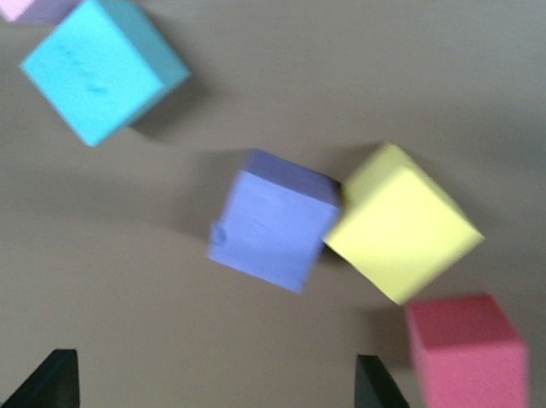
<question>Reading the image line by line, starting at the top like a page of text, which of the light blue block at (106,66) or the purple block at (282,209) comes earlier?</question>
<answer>The light blue block.</answer>
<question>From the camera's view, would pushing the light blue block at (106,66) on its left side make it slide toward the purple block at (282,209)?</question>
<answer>Yes.</answer>
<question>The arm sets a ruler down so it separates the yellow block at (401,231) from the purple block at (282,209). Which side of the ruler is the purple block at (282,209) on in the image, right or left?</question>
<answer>Left.</answer>
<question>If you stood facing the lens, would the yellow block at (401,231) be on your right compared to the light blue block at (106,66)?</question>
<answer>No.</answer>
